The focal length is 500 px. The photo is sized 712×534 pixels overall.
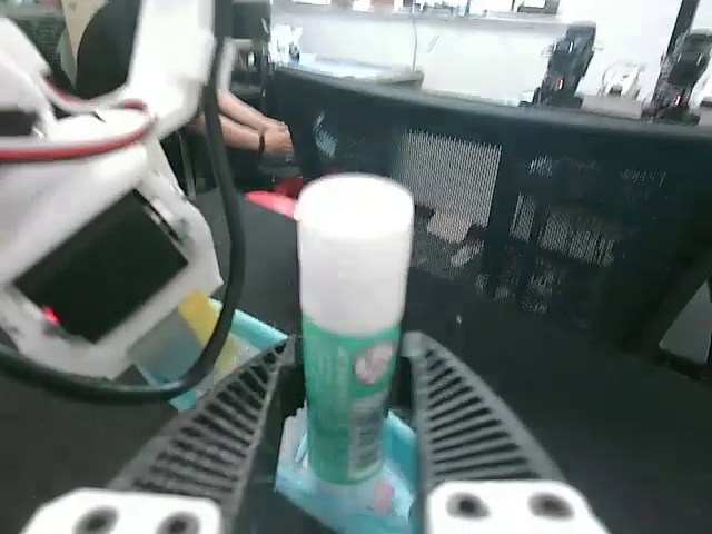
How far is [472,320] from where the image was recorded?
460 mm

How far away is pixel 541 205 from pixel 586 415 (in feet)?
0.584

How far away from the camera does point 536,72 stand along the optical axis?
7.135ft

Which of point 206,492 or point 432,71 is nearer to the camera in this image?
point 206,492

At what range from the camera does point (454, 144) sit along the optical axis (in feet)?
1.431

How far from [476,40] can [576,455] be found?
2.308 meters

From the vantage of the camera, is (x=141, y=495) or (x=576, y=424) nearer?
(x=141, y=495)

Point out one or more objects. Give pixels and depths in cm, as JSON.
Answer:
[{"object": "glue stick", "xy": [355, 334], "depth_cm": 10.3}]

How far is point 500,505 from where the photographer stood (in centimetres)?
7.4

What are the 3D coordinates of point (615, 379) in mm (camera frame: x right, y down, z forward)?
(209, 94, 399)

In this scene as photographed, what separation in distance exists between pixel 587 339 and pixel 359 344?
1.304 ft

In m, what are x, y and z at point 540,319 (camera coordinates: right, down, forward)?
(0.174, 0.054, 0.464)

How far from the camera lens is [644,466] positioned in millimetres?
328

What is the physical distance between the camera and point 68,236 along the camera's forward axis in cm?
11.5

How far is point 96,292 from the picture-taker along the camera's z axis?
0.122 m

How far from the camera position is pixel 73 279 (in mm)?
118

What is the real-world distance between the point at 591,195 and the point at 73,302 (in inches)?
15.86
